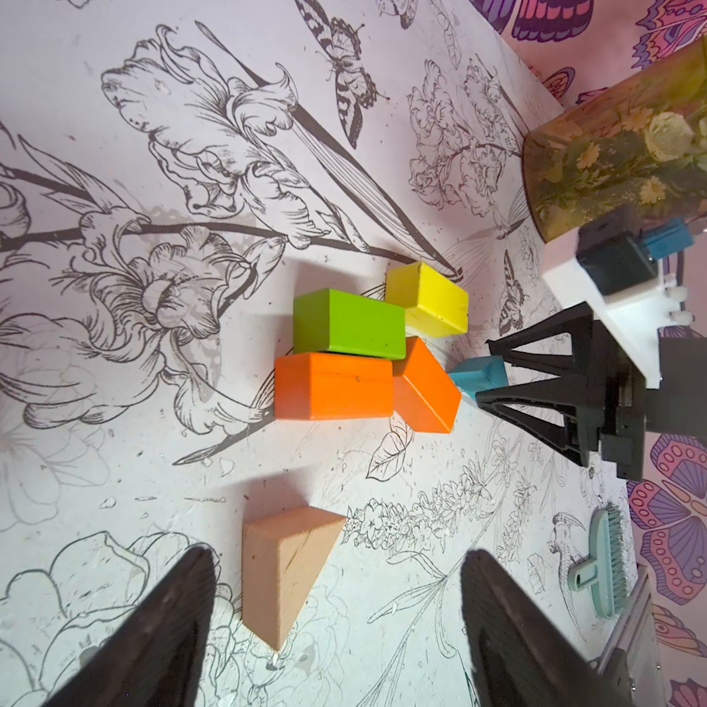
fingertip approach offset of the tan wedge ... 5 centimeters.
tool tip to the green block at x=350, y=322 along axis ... 13 centimeters.
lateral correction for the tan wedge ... Left.
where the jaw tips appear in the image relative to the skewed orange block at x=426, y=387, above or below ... Below.
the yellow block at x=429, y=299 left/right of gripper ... Right.
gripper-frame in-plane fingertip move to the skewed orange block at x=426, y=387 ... 5 centimeters right; 4 centimeters down.
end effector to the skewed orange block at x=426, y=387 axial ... 15 centimeters.
